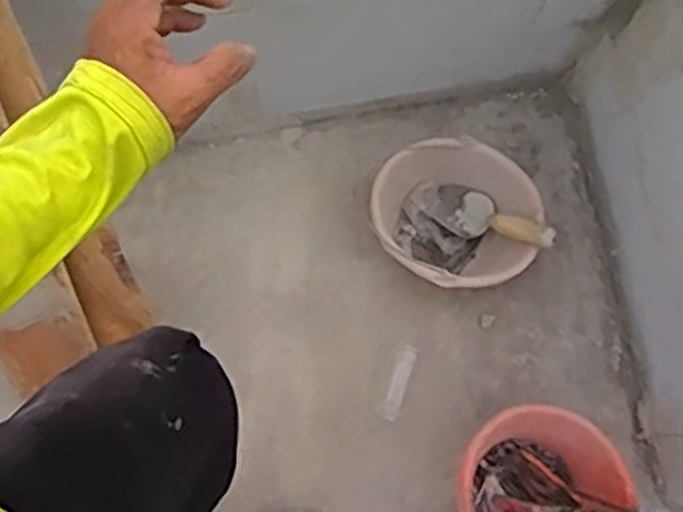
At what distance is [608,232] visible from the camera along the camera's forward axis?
1451 millimetres

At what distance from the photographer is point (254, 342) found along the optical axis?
1.37 m

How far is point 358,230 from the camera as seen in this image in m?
1.43

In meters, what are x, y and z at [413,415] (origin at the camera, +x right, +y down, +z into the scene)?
(0.116, 0.258, 1.399)

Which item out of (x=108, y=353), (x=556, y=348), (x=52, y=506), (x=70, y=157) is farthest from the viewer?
(x=556, y=348)

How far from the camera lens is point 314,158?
1.46 metres

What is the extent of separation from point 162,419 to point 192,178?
0.78 meters

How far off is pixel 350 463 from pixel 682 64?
2.582ft

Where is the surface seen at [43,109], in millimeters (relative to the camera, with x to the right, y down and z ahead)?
(-166, -82, 446)

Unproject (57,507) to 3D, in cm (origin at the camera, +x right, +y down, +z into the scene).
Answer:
(-19.4, 17.0, 57.0)

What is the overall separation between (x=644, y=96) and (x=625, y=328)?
15.49 inches

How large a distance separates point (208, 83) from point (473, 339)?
1035 millimetres

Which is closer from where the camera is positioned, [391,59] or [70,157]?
[70,157]

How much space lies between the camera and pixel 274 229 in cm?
143.3

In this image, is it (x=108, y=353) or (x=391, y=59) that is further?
(x=391, y=59)

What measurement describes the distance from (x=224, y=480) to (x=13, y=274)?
46.9 centimetres

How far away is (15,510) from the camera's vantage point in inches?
21.51

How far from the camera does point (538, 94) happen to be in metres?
1.50

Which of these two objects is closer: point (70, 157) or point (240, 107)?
point (70, 157)

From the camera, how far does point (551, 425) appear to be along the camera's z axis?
4.177 feet

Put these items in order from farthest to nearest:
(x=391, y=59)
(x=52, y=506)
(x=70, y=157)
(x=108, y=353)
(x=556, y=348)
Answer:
(x=556, y=348) → (x=391, y=59) → (x=108, y=353) → (x=52, y=506) → (x=70, y=157)

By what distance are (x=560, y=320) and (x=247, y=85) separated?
0.65 meters

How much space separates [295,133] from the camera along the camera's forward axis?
1.46m
